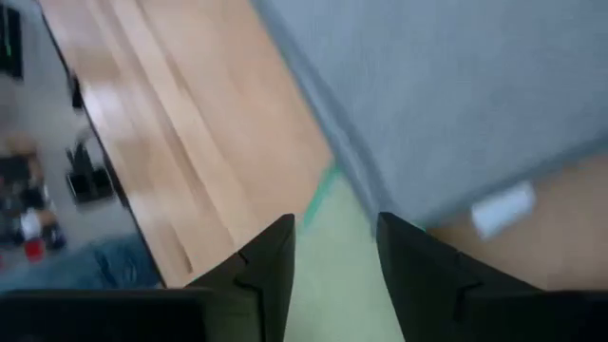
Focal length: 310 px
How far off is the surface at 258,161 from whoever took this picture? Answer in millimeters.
215 millimeters
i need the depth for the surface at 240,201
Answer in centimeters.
23.9 centimeters
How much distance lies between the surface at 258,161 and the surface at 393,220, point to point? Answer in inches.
5.3 inches
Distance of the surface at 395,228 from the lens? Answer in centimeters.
9.0 centimeters
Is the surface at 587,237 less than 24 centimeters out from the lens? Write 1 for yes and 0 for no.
1
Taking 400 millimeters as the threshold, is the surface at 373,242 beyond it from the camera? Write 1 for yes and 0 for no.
0
